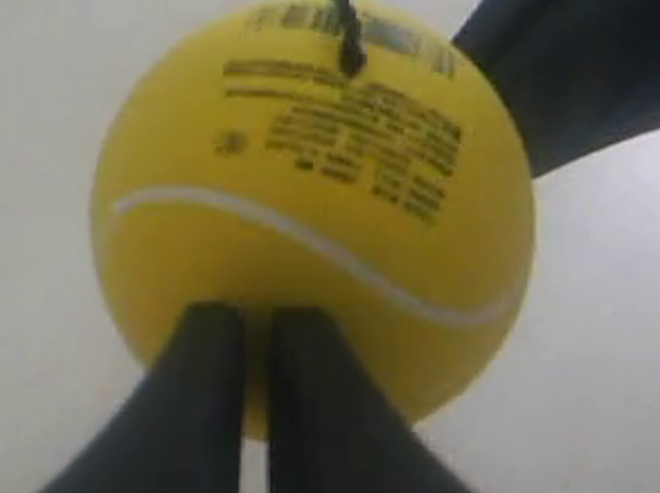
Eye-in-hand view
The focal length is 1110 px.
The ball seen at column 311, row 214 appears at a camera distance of 5 in.
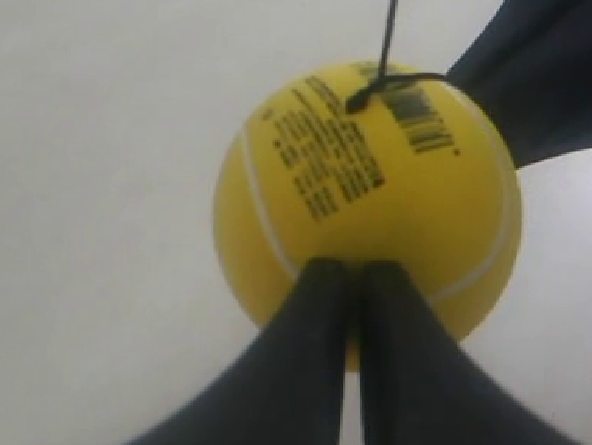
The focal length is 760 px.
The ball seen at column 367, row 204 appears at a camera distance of 5 in.
